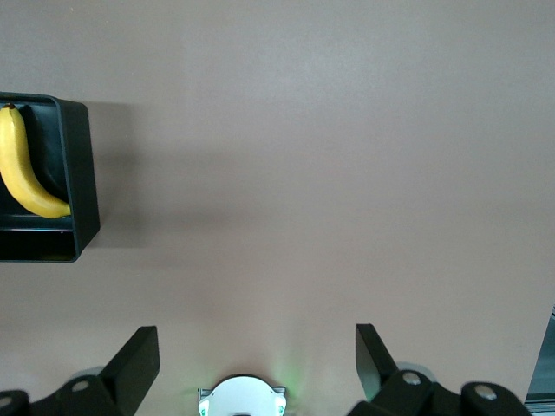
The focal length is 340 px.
<question>Move the end effector until it points at the box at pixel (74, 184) — how far in each direction, sideways and vertical (meters)?</question>
<answer>Left: 0.288 m; up: 0.059 m</answer>
<question>How far must you still advance to be level with the box (meters)?</question>
<answer>0.337 m</answer>
